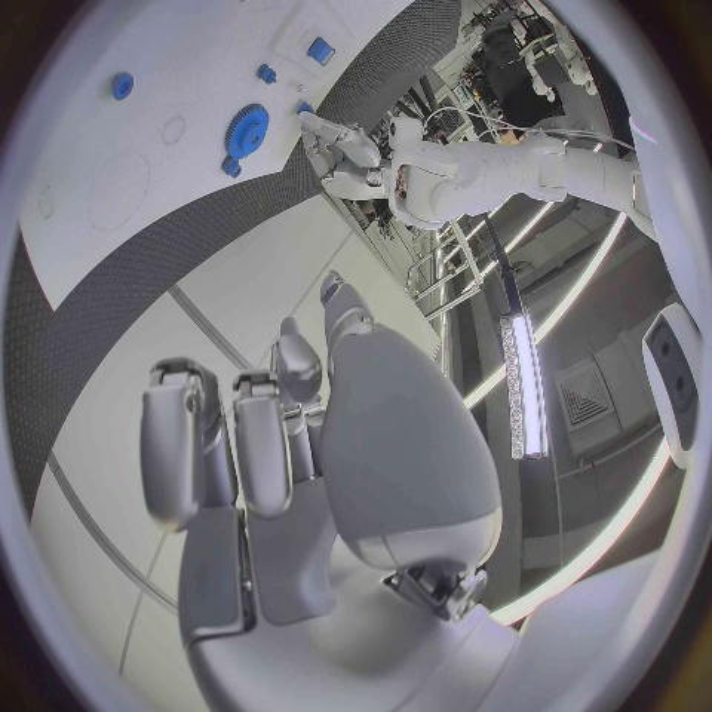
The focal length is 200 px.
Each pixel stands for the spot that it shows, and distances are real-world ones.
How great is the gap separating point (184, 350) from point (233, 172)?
2.501 feet

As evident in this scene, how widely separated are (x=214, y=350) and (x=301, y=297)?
513mm

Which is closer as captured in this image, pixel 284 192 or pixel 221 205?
pixel 221 205

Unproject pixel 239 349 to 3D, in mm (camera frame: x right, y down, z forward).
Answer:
(-492, -22, 828)

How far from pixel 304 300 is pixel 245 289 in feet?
1.071

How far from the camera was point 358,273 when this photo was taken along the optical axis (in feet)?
4.130

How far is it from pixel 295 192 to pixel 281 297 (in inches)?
23.41

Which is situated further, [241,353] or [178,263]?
[241,353]

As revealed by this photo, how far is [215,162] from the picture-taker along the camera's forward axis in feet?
0.534

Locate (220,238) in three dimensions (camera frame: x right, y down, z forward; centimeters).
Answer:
(-23.8, -17.4, 30.4)

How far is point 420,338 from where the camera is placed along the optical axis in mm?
1375

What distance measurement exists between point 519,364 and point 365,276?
98.7 centimetres

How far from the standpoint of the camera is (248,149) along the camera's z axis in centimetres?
16.9

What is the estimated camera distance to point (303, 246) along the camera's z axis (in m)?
1.095

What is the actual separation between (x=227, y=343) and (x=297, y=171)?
0.666 metres

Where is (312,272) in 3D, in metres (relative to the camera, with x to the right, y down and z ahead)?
(-0.215, -0.391, 1.131)

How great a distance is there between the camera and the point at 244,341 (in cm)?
84.6

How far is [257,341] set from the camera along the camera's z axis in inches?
35.12

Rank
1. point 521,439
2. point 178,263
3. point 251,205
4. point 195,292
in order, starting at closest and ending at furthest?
point 178,263 → point 251,205 → point 521,439 → point 195,292

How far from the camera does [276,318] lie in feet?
3.186

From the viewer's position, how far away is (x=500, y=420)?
1919mm

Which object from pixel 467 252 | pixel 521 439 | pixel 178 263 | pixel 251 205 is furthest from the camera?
pixel 467 252

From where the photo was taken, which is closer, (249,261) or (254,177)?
(254,177)
